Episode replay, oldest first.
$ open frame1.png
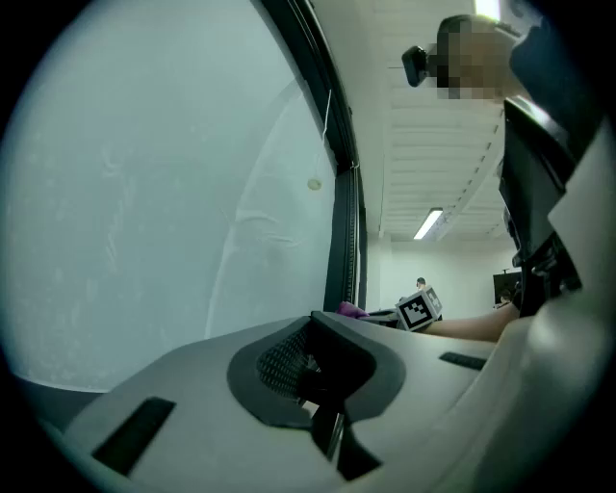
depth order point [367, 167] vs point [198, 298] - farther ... Point [367, 167]
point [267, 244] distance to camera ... 0.21 m
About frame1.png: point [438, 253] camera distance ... 3.02 m
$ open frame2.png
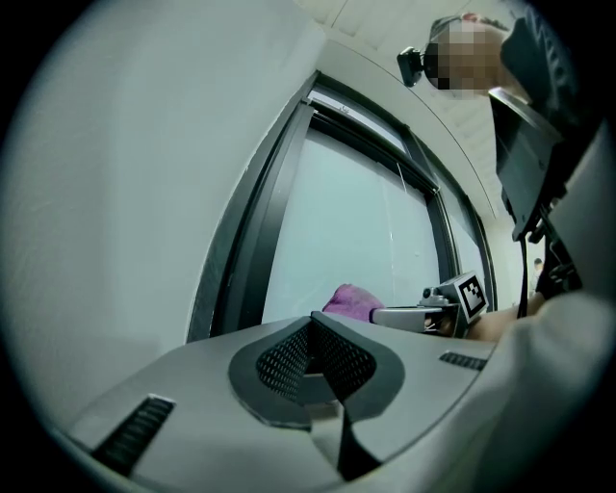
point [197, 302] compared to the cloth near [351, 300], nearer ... Point [197, 302]
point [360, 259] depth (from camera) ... 0.40 m
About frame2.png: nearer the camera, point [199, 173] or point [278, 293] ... Point [199, 173]
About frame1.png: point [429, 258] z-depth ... 3.03 m
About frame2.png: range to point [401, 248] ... 0.49 m
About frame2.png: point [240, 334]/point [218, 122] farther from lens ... Point [218, 122]
